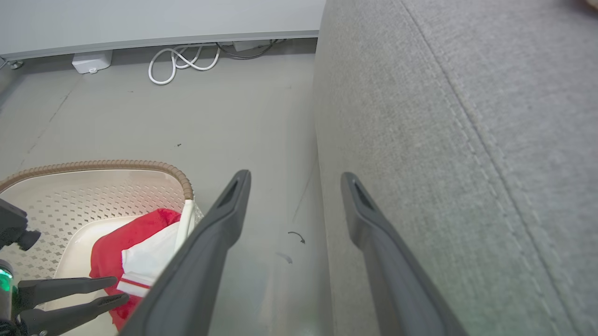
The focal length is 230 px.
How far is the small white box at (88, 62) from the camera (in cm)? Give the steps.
True size ≈ 9.9 cm
Edges: (72, 64), (110, 60)
Size in the image = √((110 − 72)² + (64 − 60)²) = 38 px
Distance from the camera = focal length × true size ÷ size in the image = 230 × 9.9 ÷ 38 = 59.9 cm
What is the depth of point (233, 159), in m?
0.484
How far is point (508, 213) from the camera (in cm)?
8.0
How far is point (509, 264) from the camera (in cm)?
7.5
